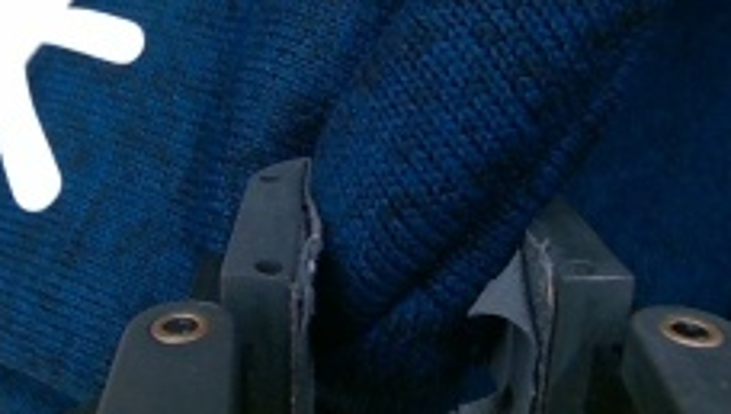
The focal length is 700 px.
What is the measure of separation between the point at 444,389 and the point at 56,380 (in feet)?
0.232

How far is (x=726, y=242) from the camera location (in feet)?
0.458

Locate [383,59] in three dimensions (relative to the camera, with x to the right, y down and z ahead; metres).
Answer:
(0.002, -0.018, 0.087)

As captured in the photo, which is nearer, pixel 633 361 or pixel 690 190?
pixel 633 361

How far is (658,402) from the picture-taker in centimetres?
6.4

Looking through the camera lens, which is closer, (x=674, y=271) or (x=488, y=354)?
(x=488, y=354)

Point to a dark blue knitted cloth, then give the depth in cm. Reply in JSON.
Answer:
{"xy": [681, 171], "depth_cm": 15.1}

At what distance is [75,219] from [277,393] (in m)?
0.082

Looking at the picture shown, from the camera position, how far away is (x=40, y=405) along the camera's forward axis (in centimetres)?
13.0

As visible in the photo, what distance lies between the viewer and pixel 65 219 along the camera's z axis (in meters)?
0.142

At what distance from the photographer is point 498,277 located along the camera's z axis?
8.9cm

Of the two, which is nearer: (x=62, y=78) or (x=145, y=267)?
(x=145, y=267)

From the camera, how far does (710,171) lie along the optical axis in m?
0.150

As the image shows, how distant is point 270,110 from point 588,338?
64 millimetres

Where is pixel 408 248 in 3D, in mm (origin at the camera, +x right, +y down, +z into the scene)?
(5, 5, 85)

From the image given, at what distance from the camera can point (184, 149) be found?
13.9 cm

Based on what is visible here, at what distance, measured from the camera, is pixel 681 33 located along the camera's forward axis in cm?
16.6

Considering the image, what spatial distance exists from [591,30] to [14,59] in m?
0.170
